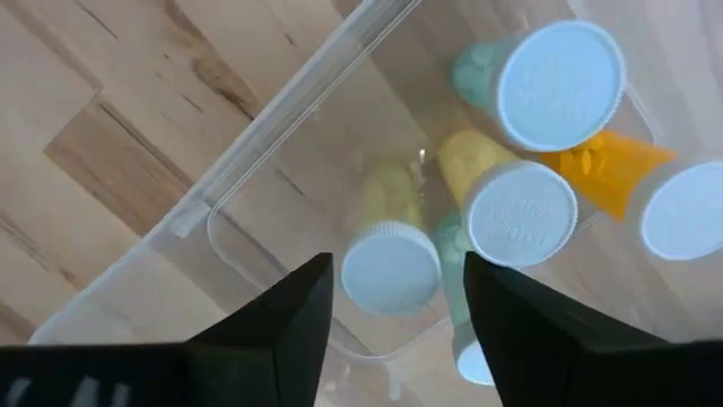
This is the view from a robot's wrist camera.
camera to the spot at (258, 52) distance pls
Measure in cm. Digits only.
13.5
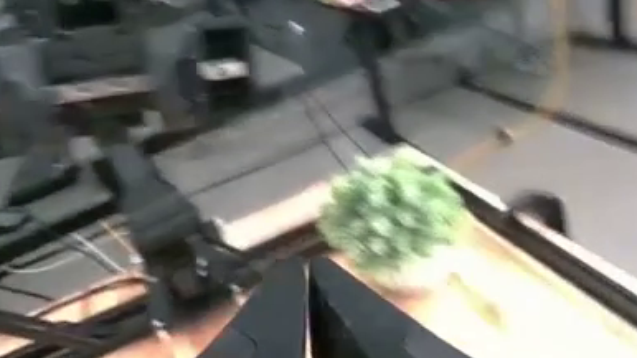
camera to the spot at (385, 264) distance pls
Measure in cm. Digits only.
55.2
